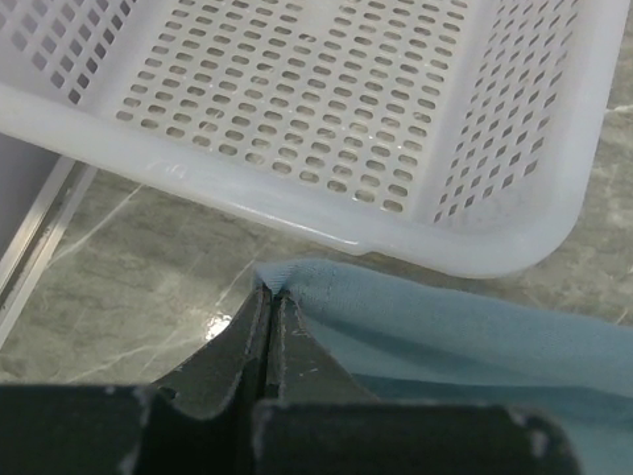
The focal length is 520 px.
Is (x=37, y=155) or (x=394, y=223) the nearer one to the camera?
(x=394, y=223)

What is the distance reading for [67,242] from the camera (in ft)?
0.885

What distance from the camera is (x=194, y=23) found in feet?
1.012

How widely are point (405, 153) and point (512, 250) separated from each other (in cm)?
13.1

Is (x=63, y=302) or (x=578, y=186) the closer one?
(x=578, y=186)

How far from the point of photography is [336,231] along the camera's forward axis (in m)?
0.166

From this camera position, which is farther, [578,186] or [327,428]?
[578,186]

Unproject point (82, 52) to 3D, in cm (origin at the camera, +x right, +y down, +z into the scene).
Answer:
(-12.5, -9.9, 27.0)

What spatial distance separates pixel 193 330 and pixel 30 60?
0.154 m

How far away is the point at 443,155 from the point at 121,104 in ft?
0.597

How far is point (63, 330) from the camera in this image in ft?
0.836

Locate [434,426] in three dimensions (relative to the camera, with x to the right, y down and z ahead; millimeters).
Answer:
(7, 12, 33)

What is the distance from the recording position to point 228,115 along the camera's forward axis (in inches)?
11.42

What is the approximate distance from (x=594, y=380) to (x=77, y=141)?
241 millimetres

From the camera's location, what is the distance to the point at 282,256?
272 mm

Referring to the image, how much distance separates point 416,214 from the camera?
276 mm

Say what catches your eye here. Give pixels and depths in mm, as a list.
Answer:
- basket (272, 203): 168 mm

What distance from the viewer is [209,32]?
0.307m
